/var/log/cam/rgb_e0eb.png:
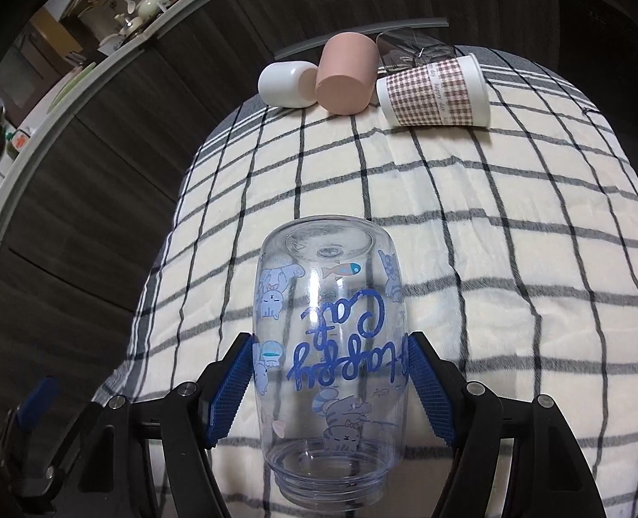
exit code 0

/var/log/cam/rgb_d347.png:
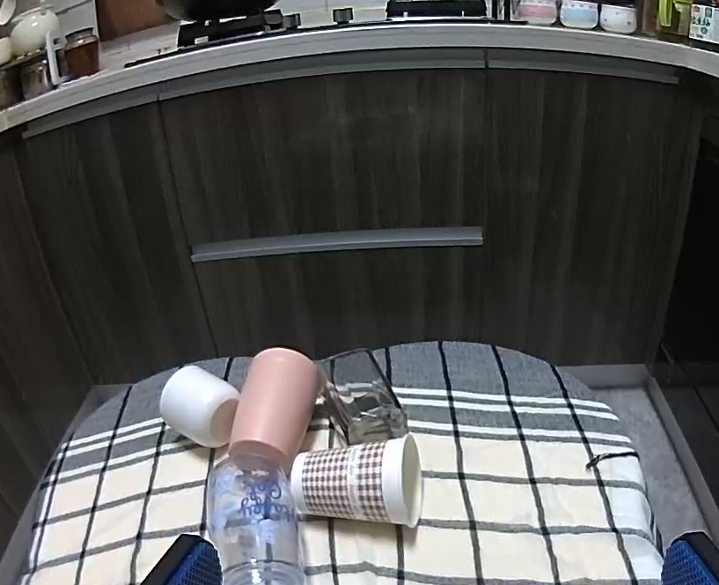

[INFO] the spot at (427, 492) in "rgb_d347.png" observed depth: 0.435 meters
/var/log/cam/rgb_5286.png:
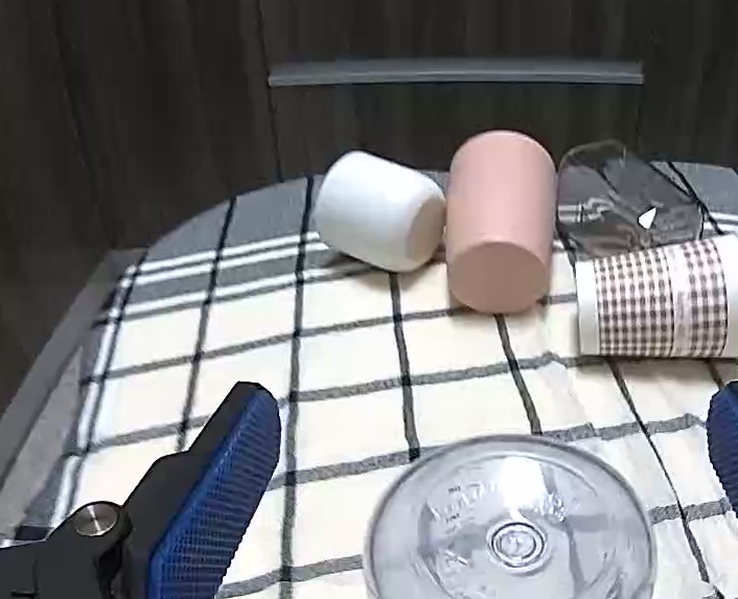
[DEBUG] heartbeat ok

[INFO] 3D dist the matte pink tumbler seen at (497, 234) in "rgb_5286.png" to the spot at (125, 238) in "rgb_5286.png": 1.019 meters
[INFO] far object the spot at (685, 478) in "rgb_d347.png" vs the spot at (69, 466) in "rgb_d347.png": The spot at (685, 478) in "rgb_d347.png"
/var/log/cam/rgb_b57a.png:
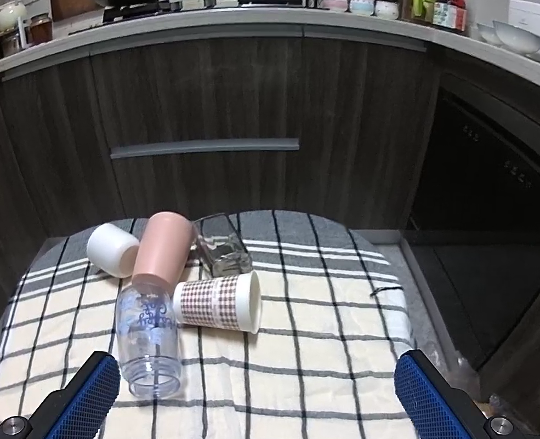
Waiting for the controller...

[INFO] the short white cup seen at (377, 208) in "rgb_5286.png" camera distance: 0.392 meters
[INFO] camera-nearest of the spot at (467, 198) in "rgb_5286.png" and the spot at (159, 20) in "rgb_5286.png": The spot at (467, 198) in "rgb_5286.png"
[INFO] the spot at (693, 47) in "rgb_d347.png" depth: 0.847 meters
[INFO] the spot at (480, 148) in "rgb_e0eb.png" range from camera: 0.181 meters
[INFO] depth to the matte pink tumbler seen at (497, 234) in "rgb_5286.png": 0.350 meters
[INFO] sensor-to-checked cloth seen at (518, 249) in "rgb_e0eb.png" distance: 0.137 meters
